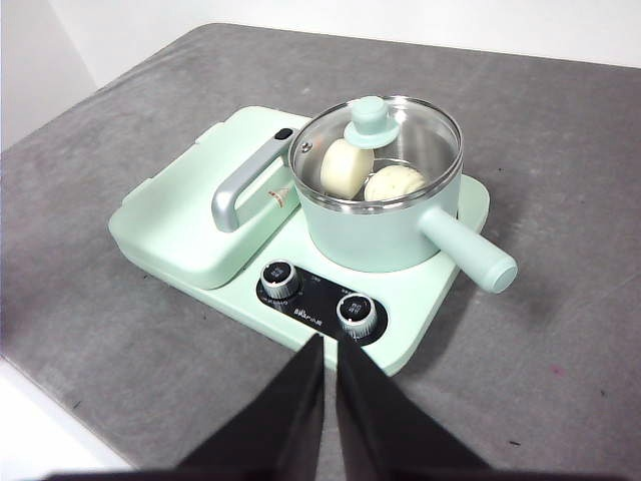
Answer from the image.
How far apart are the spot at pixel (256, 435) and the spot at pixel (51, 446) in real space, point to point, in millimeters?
Looks like 449 mm.
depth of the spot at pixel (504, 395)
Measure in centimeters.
It's 38.2 cm away.
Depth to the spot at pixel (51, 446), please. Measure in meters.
It's about 0.416 m away.
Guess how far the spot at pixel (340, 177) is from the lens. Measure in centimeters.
43.5 cm from the camera.
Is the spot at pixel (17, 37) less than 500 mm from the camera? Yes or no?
No
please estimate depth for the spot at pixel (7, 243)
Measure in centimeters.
Somewhere near 63.0 cm.
